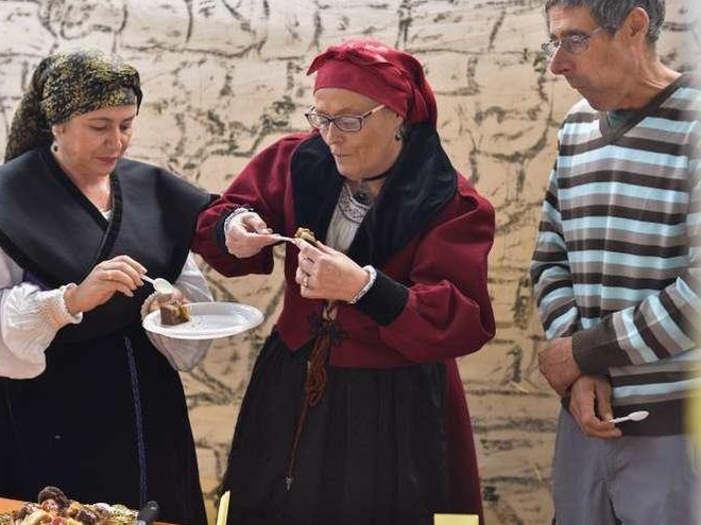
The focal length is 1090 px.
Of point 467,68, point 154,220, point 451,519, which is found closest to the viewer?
point 451,519

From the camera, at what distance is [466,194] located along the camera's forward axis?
2892mm

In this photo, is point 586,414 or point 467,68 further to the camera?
point 467,68

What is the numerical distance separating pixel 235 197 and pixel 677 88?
1.22 meters

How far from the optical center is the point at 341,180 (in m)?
2.94

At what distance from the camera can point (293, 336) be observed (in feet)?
9.68

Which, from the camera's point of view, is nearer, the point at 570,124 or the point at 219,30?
the point at 570,124

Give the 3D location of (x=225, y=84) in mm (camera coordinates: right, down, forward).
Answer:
(-464, -664, 4056)

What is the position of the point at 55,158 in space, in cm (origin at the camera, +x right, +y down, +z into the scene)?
(-83, -29, 308)

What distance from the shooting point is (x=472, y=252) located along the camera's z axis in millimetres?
2834

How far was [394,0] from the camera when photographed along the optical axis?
13.0 ft

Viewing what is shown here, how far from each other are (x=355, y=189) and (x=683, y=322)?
913 millimetres

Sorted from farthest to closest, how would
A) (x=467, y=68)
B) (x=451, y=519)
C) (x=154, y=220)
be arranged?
(x=467, y=68)
(x=154, y=220)
(x=451, y=519)

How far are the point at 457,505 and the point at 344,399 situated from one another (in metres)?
0.45

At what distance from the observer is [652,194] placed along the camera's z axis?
8.73 ft

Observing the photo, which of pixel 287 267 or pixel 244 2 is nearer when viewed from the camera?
pixel 287 267

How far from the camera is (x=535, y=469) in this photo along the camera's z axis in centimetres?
418

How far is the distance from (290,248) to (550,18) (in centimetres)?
92

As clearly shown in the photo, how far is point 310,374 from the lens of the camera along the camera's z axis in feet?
9.48

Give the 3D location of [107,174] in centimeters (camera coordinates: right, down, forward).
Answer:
(-69, -25, 311)

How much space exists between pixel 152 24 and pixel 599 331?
7.05 ft

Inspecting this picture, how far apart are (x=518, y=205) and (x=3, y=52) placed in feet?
6.62

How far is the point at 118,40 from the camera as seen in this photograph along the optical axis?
4069 mm
